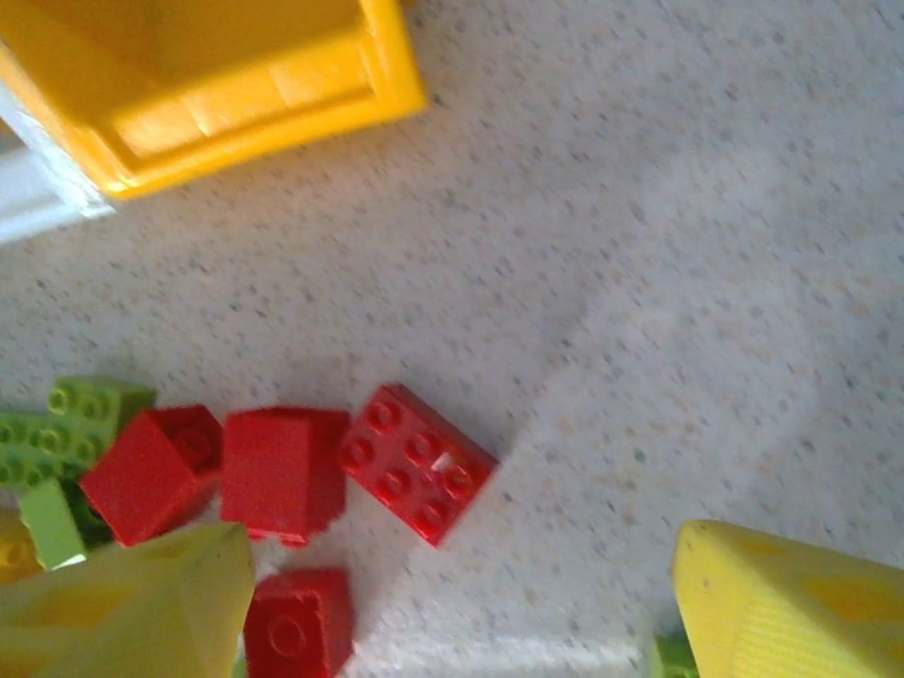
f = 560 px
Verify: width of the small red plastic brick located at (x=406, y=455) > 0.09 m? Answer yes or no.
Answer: no
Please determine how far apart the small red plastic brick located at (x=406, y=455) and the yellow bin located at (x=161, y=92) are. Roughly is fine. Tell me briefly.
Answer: About 0.14 m.
